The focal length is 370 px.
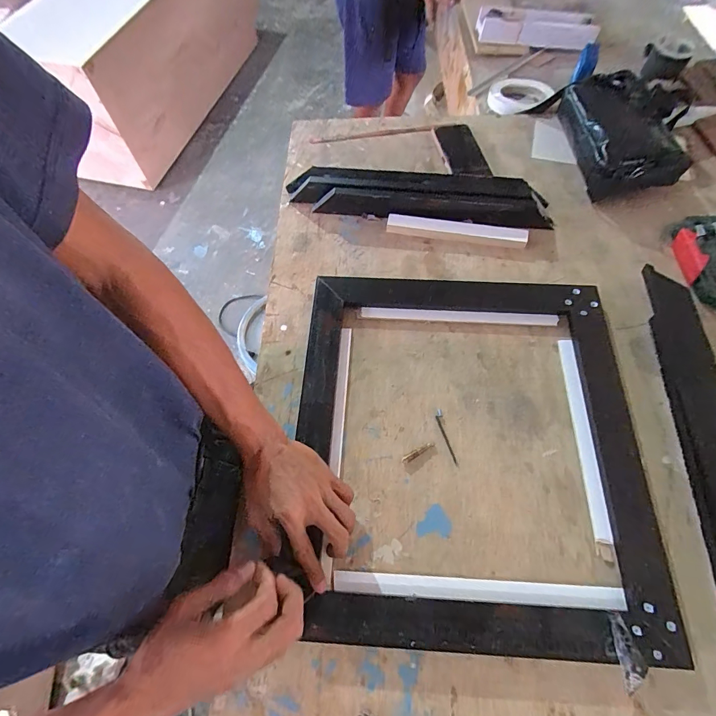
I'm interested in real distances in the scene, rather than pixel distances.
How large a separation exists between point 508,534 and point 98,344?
452 mm

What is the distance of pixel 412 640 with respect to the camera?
0.379 m

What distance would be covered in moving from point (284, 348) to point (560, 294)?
0.410 m

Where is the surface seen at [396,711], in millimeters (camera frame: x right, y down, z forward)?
(38, 352, 373)

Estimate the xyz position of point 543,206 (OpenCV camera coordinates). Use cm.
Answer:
(29.7, -24.3, 60.1)

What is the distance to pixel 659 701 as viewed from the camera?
0.366 meters

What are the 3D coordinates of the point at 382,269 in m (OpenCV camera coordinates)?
(0.040, -0.142, 0.603)

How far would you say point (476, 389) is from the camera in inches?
20.07

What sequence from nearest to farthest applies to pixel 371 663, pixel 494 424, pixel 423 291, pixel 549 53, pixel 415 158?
pixel 371 663 < pixel 494 424 < pixel 423 291 < pixel 415 158 < pixel 549 53

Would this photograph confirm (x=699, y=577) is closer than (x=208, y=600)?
No

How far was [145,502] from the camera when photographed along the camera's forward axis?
0.990ft

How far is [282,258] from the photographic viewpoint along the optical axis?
0.620m

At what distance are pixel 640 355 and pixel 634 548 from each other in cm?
24.9

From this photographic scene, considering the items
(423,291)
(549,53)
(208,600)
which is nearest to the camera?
(208,600)

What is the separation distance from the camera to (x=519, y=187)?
601mm

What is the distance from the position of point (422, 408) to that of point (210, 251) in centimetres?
153.2

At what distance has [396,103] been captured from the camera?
4.974ft

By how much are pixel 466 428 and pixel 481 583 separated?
17.3 centimetres

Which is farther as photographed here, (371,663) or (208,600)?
(371,663)

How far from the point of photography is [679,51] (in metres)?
0.659

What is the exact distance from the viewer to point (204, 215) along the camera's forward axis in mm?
1756

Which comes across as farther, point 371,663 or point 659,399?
point 659,399

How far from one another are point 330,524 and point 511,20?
101.5cm
